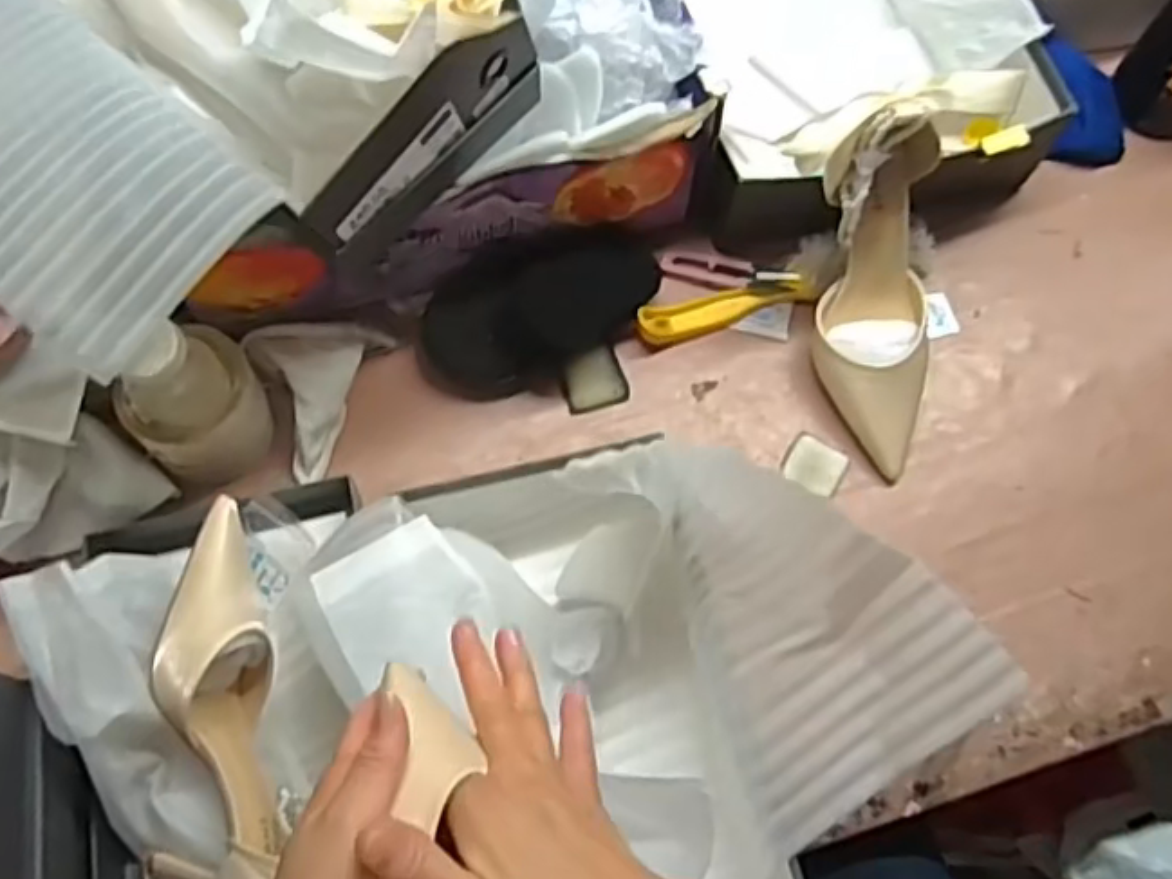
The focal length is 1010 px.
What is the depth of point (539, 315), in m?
0.725
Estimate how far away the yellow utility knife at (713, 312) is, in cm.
75.7
